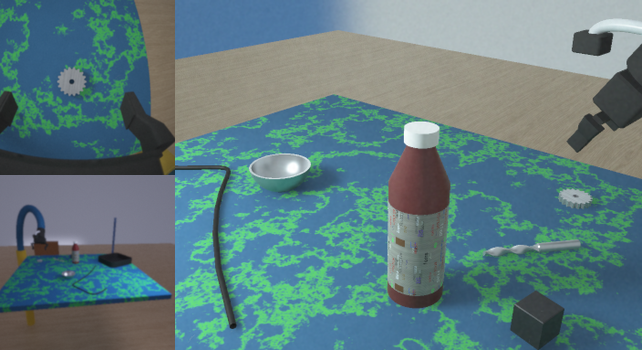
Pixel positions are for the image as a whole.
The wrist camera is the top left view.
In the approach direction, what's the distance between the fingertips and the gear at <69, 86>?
3.0 in
